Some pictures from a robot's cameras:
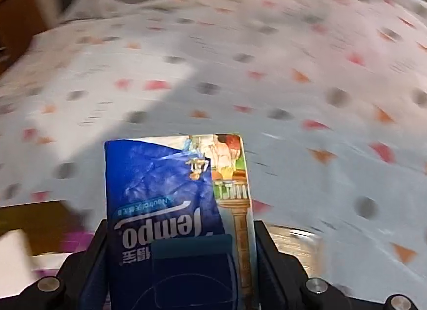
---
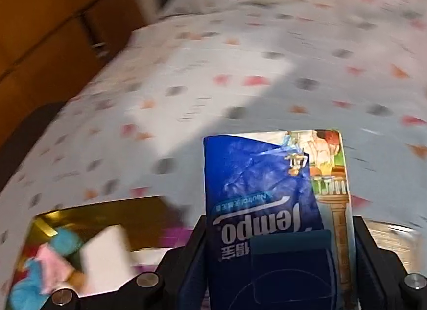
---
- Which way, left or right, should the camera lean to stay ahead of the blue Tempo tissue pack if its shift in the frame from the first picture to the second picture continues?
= right
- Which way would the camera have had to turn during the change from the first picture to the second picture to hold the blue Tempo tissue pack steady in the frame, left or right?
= right
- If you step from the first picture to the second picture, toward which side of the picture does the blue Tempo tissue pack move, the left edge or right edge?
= right edge
